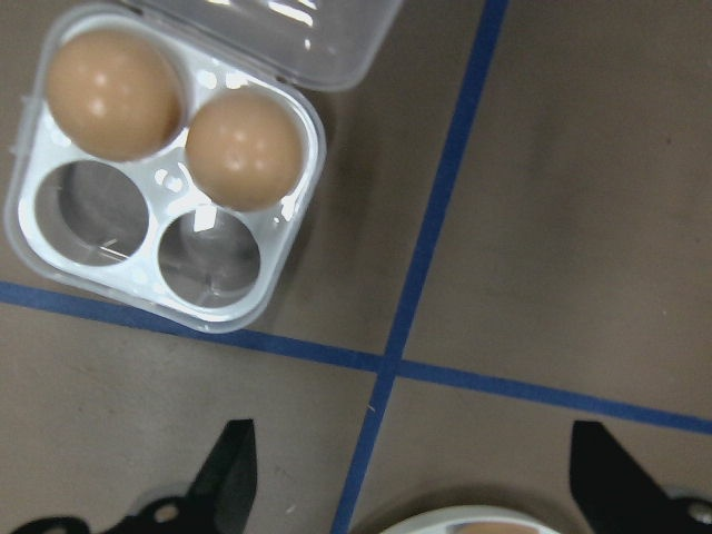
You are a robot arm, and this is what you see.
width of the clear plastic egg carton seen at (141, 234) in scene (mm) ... 123
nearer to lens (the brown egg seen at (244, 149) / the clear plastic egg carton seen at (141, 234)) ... brown egg
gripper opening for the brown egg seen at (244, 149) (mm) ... 40
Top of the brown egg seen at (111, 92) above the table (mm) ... 63
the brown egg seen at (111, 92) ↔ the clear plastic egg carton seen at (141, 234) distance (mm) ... 84
